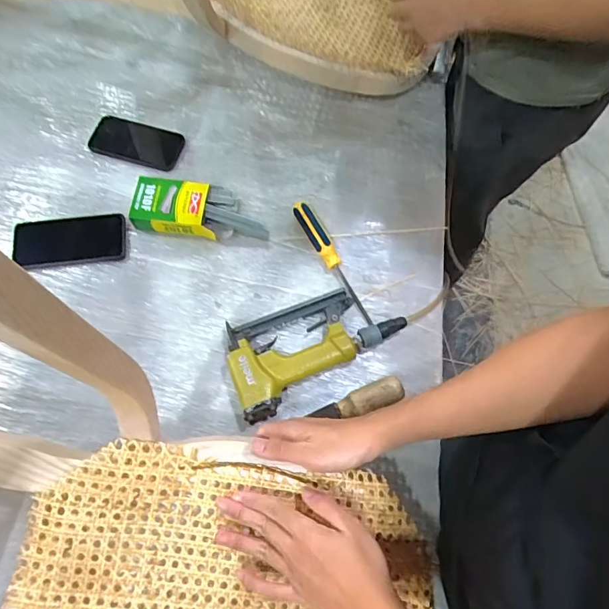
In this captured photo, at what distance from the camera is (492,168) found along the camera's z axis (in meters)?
0.773

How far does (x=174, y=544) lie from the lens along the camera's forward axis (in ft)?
1.534

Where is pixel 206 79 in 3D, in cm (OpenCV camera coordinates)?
(-17.1, -39.5, 78.1)

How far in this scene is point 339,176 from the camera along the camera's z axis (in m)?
0.731

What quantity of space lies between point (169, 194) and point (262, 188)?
143 millimetres

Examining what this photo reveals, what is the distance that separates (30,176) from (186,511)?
57.2 cm

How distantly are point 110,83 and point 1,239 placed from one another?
1.055 ft

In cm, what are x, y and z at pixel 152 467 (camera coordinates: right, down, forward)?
(-15.8, 16.9, 46.3)

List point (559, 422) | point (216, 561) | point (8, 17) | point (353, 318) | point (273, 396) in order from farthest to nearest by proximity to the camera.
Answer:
point (8, 17) → point (353, 318) → point (273, 396) → point (216, 561) → point (559, 422)

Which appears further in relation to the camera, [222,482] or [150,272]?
[150,272]

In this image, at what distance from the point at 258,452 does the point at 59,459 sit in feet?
0.674

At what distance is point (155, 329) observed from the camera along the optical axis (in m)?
0.635

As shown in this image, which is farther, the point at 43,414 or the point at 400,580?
the point at 43,414

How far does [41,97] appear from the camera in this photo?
2.486 ft

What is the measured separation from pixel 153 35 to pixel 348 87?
371mm

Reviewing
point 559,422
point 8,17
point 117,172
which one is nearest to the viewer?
point 559,422

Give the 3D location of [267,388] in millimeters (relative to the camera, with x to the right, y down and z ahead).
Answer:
(-47, 108, 577)

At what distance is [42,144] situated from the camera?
0.729 metres

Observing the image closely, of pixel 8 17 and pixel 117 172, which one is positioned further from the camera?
pixel 8 17

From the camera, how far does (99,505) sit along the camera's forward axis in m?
0.451

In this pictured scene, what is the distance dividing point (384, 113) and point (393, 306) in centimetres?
35.1

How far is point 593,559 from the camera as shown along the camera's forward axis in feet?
0.848

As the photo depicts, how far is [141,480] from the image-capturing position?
0.460 meters
